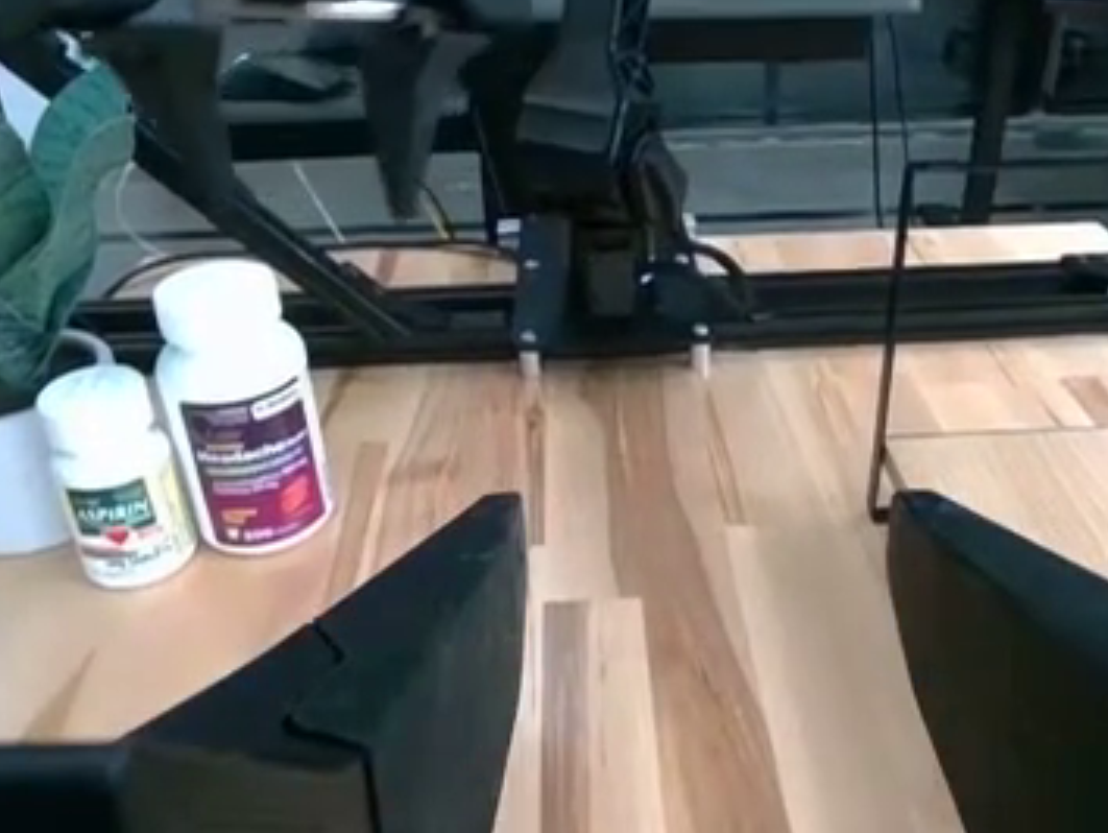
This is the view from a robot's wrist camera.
1. Check whether the larger white bottle measures more than 0.08 metres from side to side. Answer in JSON.
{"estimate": false}
2. I'd like the real length of the larger white bottle, please. In m, please. No need to be exact. Answer in JSON.
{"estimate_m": 0.14}
3. the depth at the white cap at column 95, row 405? In m, please. No need to be exact. Answer in JSON.
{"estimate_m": 0.43}
